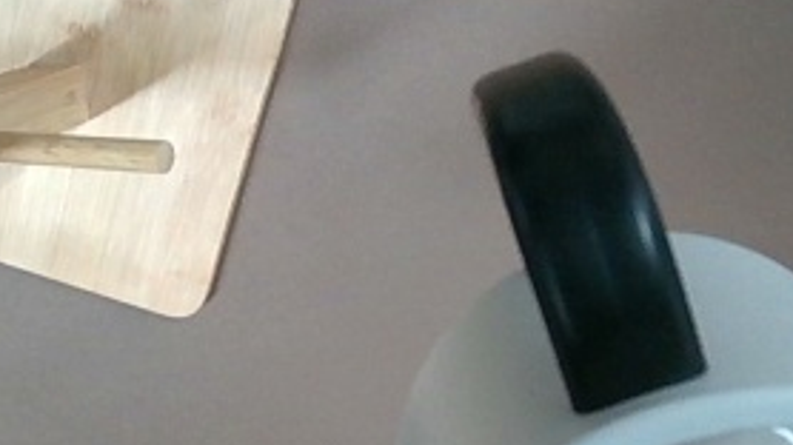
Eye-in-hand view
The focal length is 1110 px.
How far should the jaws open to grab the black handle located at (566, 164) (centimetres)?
About 1.5 centimetres
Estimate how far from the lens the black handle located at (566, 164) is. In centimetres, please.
About 11.4 centimetres
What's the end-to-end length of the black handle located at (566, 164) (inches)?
About 1.5 inches
